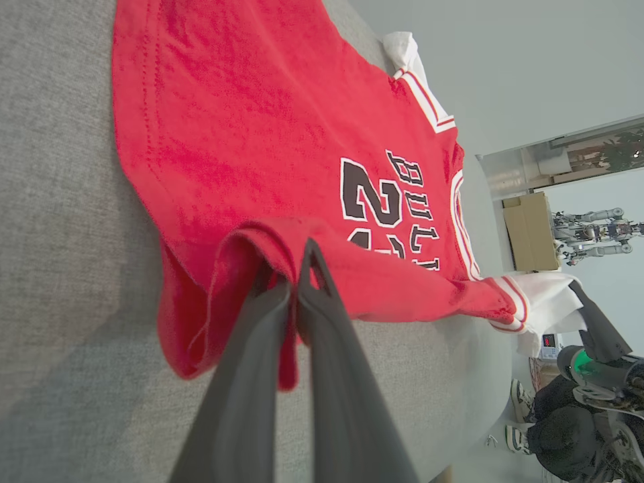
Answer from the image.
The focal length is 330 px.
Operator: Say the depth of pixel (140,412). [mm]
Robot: About 117 mm.
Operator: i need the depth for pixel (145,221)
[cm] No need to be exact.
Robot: About 12 cm.
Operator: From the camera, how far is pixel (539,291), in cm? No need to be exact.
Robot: About 34 cm.
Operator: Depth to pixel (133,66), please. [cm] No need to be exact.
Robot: About 12 cm.
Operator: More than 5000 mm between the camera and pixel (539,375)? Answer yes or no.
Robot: No.
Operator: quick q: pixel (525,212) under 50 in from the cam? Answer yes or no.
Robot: No.
